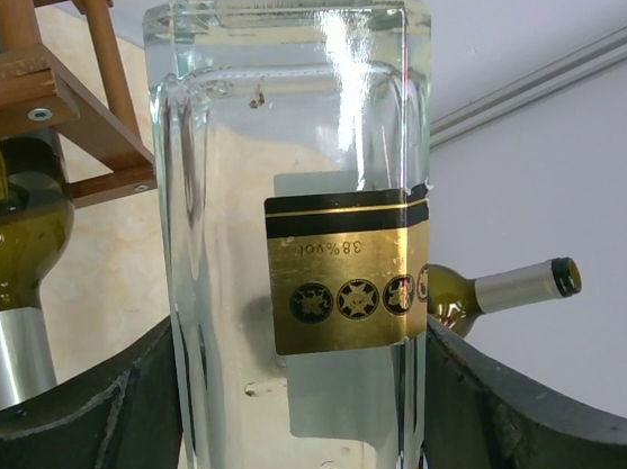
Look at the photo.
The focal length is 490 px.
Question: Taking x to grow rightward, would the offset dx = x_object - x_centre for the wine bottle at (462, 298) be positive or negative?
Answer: positive

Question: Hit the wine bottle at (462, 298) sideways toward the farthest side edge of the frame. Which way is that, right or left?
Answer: left

